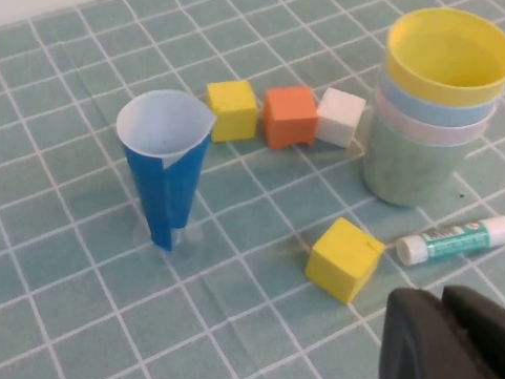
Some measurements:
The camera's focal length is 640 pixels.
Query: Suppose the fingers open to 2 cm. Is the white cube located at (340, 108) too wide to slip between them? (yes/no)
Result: yes
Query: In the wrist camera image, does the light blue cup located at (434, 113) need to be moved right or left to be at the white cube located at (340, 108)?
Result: left
